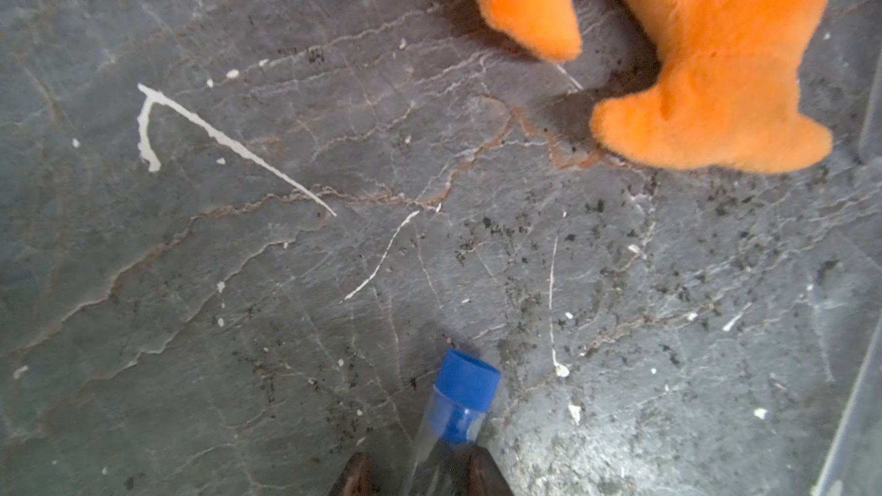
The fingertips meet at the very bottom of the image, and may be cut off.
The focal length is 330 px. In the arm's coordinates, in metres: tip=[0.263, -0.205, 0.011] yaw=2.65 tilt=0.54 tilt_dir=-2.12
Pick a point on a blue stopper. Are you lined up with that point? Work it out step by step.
Blue stopper: at (467, 381)
Spot straight below the gripper: (419, 473)
Gap right in the picture: about 0.012 m
Gap up in the picture: about 0.026 m
Picture right, in the arm's axes = (cos(yaw), sin(yaw)) = (cos(2.65), sin(2.65)) = (-0.882, 0.472)
Picture up, in the arm's axes = (-sin(yaw), cos(yaw)) = (-0.472, -0.882)
Move = gap right * picture right + gap up * picture up = 0.012 * (-0.882, 0.472) + 0.026 * (-0.472, -0.882) = (-0.023, -0.017) m
Goal = tip + move = (0.263, -0.205) + (-0.023, -0.017) = (0.240, -0.222) m
Distance to move = sqrt((-0.023)^2 + (-0.017)^2) = 0.029 m
Lined up (within 0.02 m)? 0.029 >= 0.02, so no
